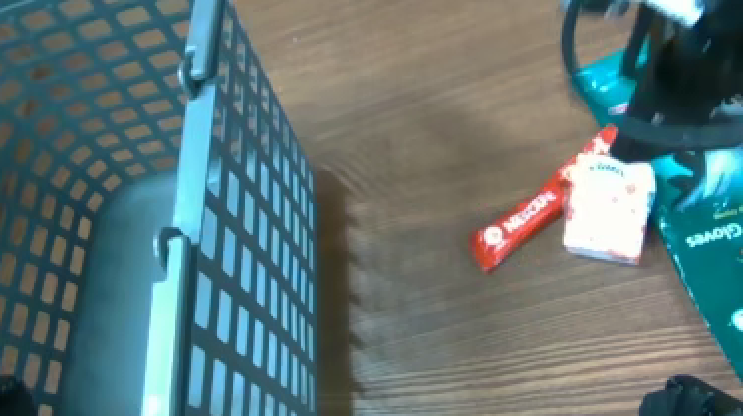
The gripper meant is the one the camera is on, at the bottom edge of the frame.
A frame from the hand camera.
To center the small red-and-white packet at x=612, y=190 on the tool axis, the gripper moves 7.6 inches to the right and 5.6 inches down.
